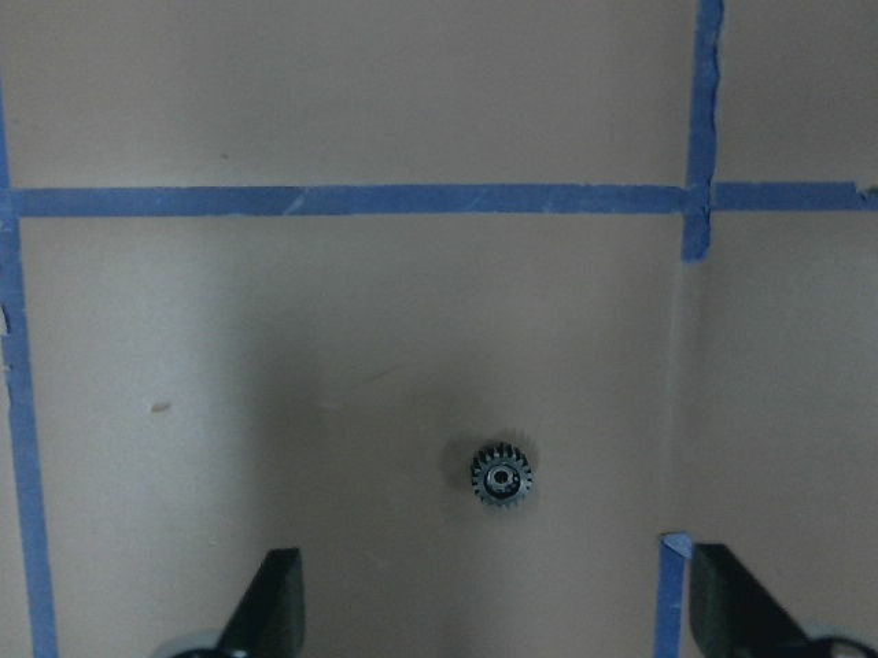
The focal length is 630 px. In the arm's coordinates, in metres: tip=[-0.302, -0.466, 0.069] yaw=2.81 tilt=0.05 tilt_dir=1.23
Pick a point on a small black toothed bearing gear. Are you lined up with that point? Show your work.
Small black toothed bearing gear: at (501, 472)
Spot straight below the gripper: (476, 458)
Gap right in the picture ≈ 0.009 m
Gap up in the picture ≈ -0.005 m
Picture right, in the arm's axes = (cos(yaw), sin(yaw)) = (cos(2.81), sin(2.81)) = (-0.946, 0.326)
Picture up, in the arm's axes = (-sin(yaw), cos(yaw)) = (-0.326, -0.946)
Move = gap right × picture right + gap up × picture up = 0.009 × (-0.946, 0.326) + (-0.005) × (-0.326, -0.946) = (-0.007, 0.008) m
Goal = tip + move = (-0.302, -0.466) + (-0.007, 0.008) = (-0.309, -0.458) m
Distance to move = √((-0.007)² + 0.008²) = 0.011 m
Lined up (within 0.02 m)? 0.011 < 0.02, so yes
